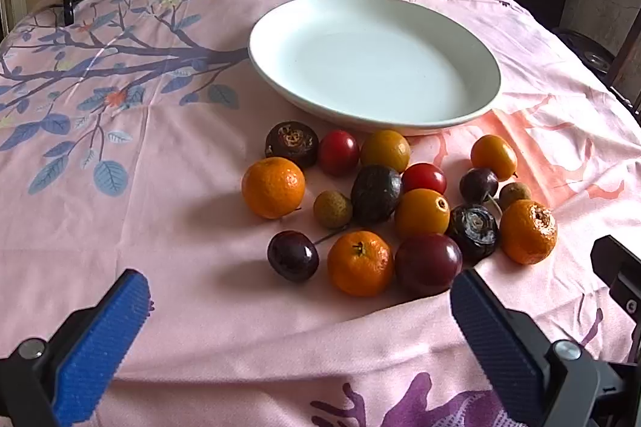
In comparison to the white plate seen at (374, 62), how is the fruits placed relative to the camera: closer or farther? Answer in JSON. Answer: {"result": "closer"}
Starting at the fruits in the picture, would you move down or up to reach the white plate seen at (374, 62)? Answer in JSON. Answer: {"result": "up"}
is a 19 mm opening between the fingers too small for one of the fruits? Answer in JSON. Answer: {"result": true}
